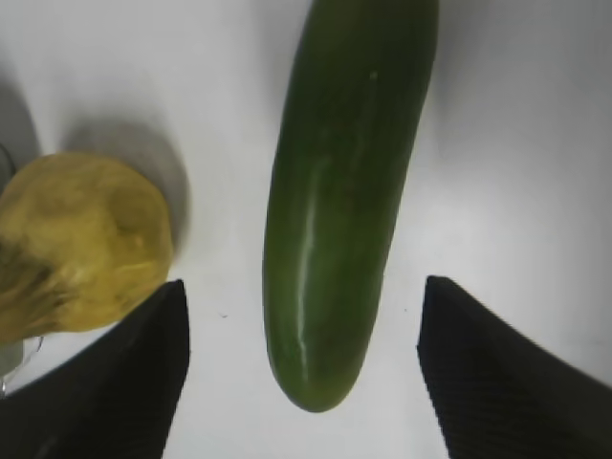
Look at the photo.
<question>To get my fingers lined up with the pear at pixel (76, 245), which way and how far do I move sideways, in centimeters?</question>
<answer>left by 8.0 cm</answer>
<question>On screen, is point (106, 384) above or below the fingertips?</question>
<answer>below</answer>
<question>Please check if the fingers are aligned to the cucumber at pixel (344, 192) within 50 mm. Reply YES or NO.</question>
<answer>YES</answer>
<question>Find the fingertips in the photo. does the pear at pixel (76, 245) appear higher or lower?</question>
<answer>higher</answer>
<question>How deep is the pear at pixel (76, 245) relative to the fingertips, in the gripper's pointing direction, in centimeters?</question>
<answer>around 5.2 cm</answer>
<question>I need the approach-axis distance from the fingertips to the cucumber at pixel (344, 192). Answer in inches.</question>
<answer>around 1.6 in</answer>
